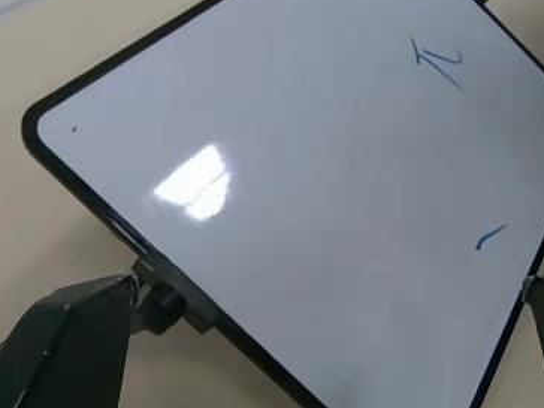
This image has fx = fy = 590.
Q: depth of the spot at (381, 45)
Measure in cm. Leave out the unit.
A: 29.8
Q: Work out whether the spot at (402, 120) or the spot at (326, 195) is the more distant one.
A: spot at (402, 120)
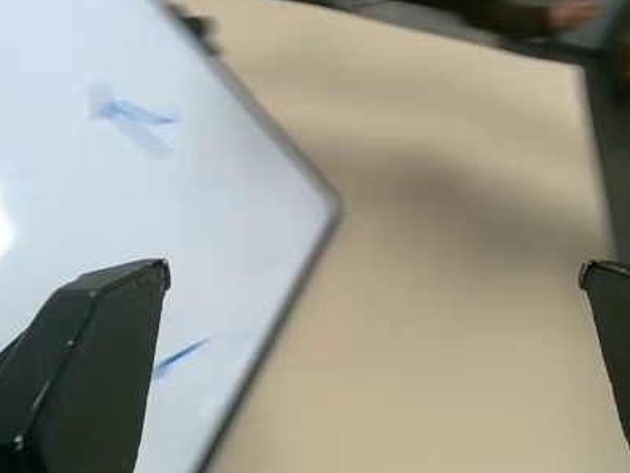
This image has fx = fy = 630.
Q: depth of the spot at (104, 335)
Measure in cm. Leave out the unit.
A: 7.5
Q: Work out whether the spot at (595, 292) or the spot at (338, 222) is the more distant one.
A: spot at (338, 222)
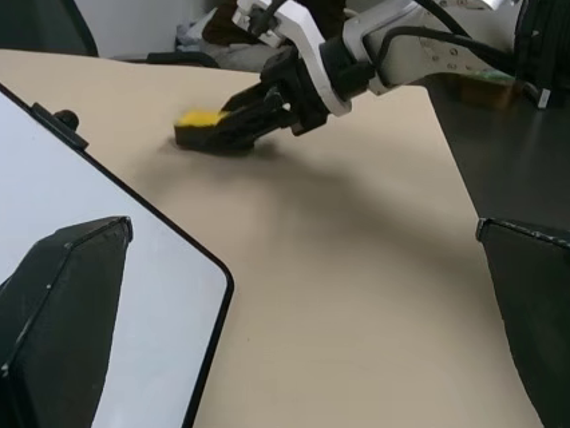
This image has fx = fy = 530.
Q: depth of the spot at (281, 16)
Measure in cm. Leave out the unit.
A: 37.3
Q: Work out whether the spot at (304, 129) or the spot at (376, 217) is the more distant one.
A: spot at (304, 129)
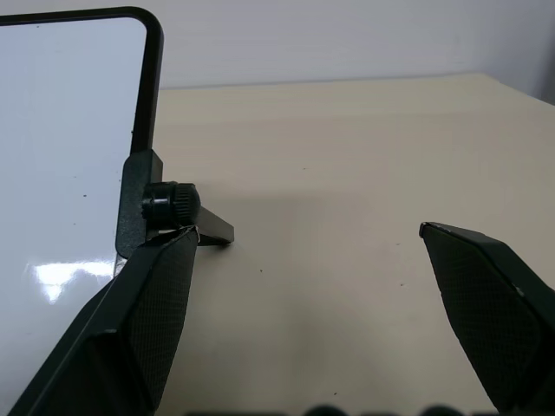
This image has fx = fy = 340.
Q: depth of the spot at (140, 60)
Measure in cm. Leave out the unit.
A: 12.8
Q: Work out whether the spot at (465, 277) or the spot at (30, 263) is the more distant one.
A: spot at (30, 263)
